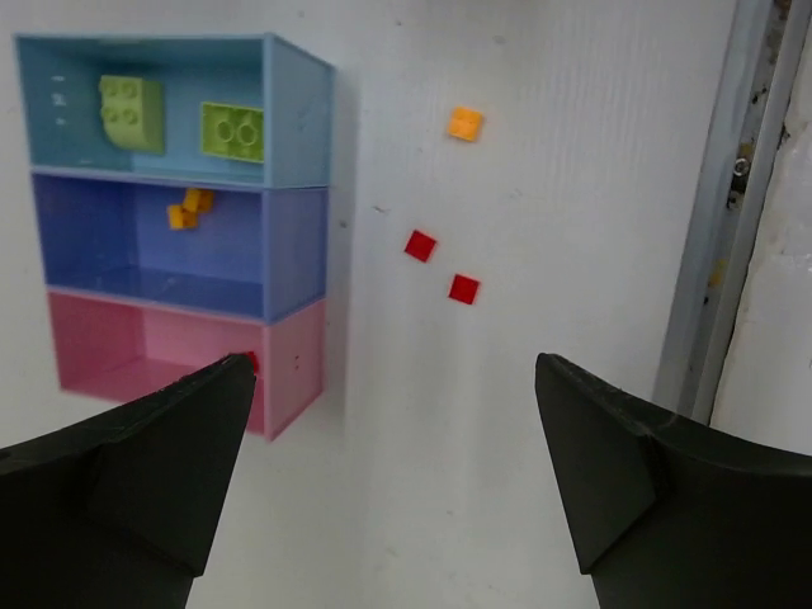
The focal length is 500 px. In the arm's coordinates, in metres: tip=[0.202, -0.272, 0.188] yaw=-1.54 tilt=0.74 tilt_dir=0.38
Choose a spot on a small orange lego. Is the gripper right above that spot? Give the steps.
Small orange lego: pixel (466, 121)
Going straight down, the gripper lands at: (483, 282)
Error right in the picture ≈ -0.011 m
Error up in the picture ≈ 0.095 m
Picture right, in the arm's axes = (cos(yaw), sin(yaw)) = (cos(-1.54), sin(-1.54)) = (0.031, -1.000)
Picture up, in the arm's axes = (-sin(yaw), cos(yaw)) = (1.000, 0.031)
Move = error right × picture right + error up × picture up = -0.011 × (0.031, -1.000) + 0.095 × (1.000, 0.031) = (0.095, 0.014) m
Target = tip + move = (0.202, -0.272) + (0.095, 0.014) = (0.297, -0.258) m
Distance to move = √(0.095² + 0.014²) = 0.096 m
Lined up (within 0.02 m)? 0.096 ≥ 0.02, so no
